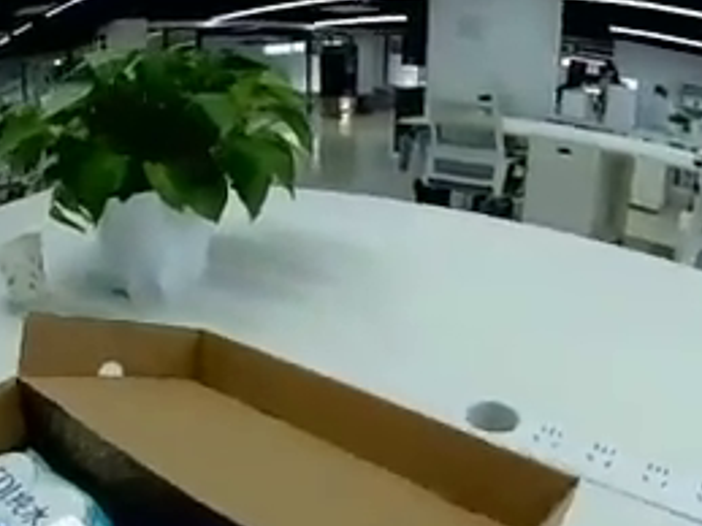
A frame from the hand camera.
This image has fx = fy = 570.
<question>what depth is the surface at [14, 470] at
(Unit: cm)</question>
<answer>26.2 centimetres.</answer>
<question>need distance the surface at [210, 370] to the surface at [229, 394]
(Unit: cm)</question>
<answer>2.8 centimetres.</answer>
<question>What's the straight distance from the surface at [79, 242] over to the surface at [71, 52] (cm)?</question>
<answer>613.6 centimetres.</answer>
